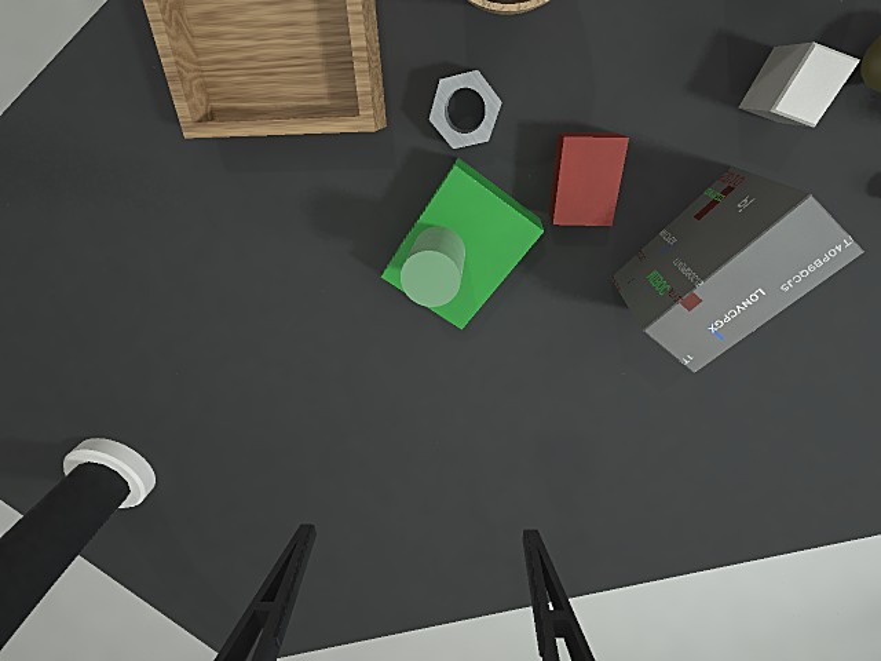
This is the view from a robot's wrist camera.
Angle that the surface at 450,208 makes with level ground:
0°
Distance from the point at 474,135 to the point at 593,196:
8 cm
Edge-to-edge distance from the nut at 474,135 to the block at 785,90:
14 cm
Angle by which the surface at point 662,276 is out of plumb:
0°
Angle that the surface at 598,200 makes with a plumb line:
90°
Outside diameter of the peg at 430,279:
4 cm
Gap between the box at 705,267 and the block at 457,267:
7 cm
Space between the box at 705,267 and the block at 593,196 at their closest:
4 cm
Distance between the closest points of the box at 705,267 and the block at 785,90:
3 cm
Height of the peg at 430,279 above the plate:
5 cm
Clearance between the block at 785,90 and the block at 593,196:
7 cm
